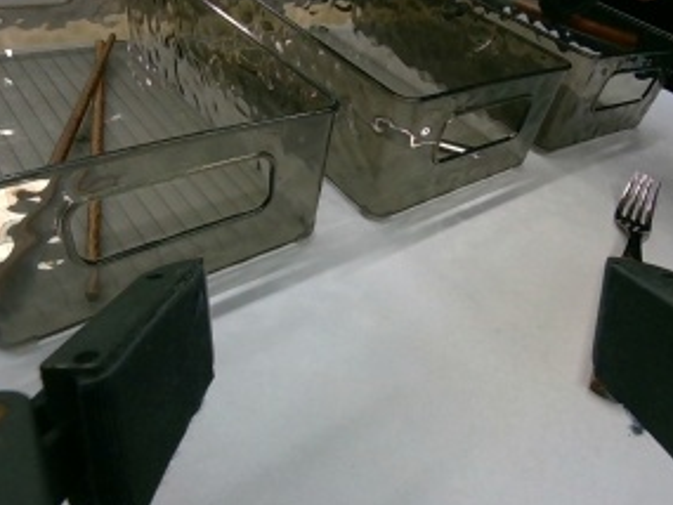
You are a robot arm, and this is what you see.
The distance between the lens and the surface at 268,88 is 267 mm.
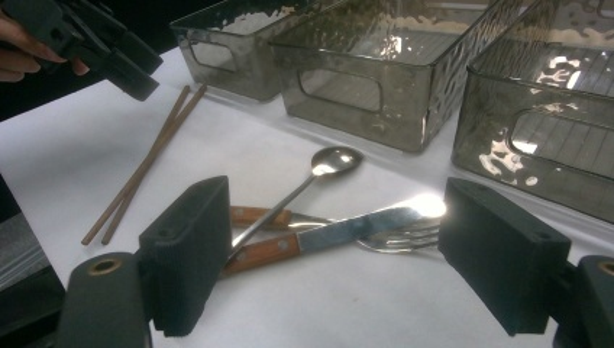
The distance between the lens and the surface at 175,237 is 64 mm.
